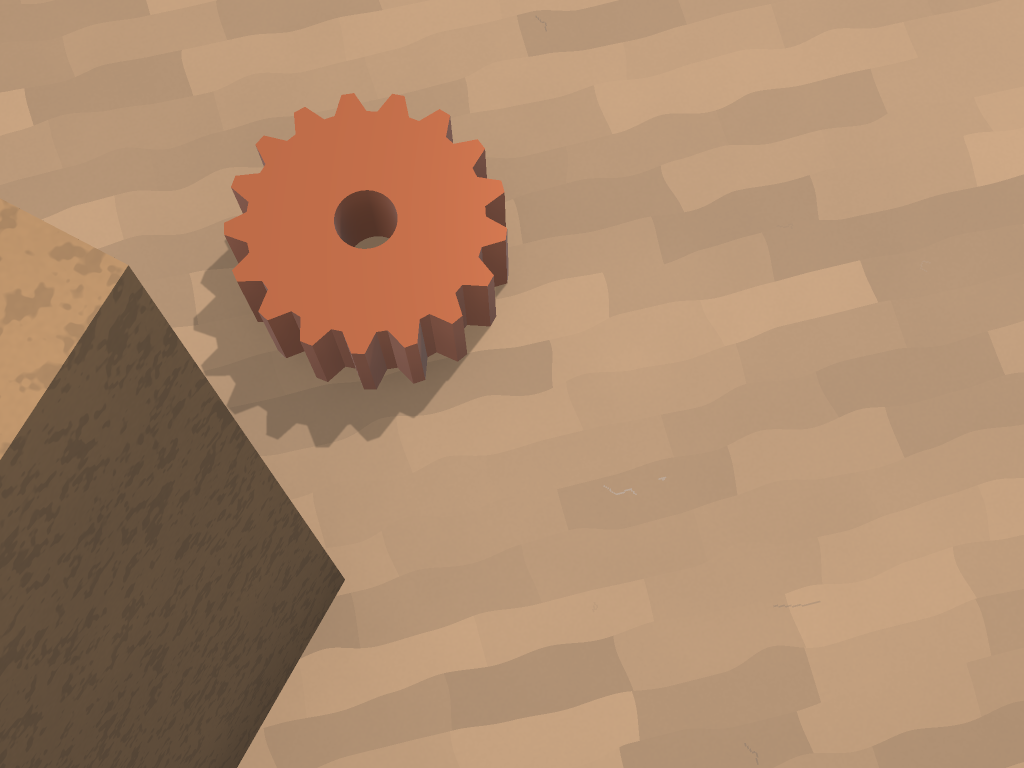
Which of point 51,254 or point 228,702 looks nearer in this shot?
point 51,254

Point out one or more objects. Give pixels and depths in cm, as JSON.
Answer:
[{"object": "gear", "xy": [358, 201], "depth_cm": 30.4}]

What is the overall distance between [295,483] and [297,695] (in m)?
0.043

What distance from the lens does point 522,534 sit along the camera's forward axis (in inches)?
11.90

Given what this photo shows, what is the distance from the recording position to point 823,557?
30.0cm

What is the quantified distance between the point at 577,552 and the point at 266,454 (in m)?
0.067

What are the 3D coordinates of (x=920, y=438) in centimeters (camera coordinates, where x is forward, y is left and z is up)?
(30.7, -8.4, -1.1)

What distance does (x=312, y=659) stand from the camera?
0.968 ft

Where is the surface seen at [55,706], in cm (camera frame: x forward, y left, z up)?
(17.6, 5.4, -3.8)

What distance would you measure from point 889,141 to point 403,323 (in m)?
0.118

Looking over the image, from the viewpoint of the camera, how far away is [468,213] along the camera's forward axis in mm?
297

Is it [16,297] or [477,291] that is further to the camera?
[477,291]

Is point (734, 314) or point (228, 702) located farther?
point (734, 314)

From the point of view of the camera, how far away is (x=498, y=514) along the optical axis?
11.95 inches

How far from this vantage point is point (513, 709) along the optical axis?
292mm

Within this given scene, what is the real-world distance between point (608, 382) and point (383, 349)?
0.048 meters

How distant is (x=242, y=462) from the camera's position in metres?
0.199

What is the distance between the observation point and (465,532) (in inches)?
11.91
